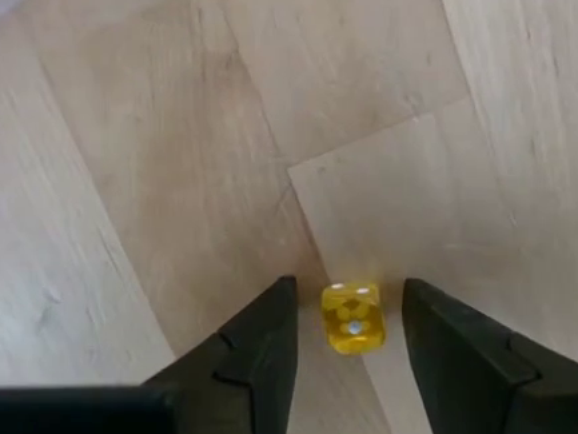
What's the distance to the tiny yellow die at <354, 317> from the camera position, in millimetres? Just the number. 99
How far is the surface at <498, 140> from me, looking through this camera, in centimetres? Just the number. 9.6
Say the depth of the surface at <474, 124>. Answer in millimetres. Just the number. 96
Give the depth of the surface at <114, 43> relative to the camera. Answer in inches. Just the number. 4.1
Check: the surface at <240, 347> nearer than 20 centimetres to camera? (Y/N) Y.
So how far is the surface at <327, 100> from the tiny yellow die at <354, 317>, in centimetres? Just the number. 5.0
